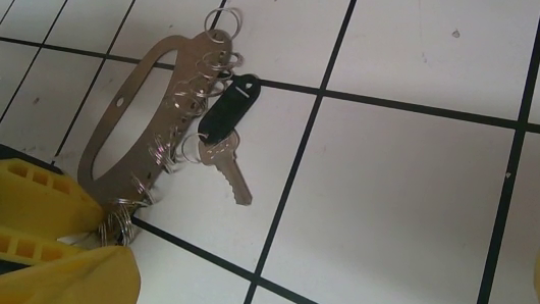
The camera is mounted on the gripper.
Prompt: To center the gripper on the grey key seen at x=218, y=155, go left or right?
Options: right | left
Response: left

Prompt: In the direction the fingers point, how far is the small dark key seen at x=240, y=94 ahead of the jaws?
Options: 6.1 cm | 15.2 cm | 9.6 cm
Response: 15.2 cm

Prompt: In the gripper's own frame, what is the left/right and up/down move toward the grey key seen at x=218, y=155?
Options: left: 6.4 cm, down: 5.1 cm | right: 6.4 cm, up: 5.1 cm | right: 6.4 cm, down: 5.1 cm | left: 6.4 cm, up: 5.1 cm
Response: left: 6.4 cm, down: 5.1 cm

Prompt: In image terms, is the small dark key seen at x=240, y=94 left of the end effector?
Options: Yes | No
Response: Yes

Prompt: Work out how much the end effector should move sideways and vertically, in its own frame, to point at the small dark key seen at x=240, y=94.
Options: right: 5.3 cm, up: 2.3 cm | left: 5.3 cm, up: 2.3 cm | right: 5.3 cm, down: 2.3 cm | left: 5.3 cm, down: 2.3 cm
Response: left: 5.3 cm, down: 2.3 cm

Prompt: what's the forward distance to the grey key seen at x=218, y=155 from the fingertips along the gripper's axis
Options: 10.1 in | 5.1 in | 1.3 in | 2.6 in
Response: 5.1 in

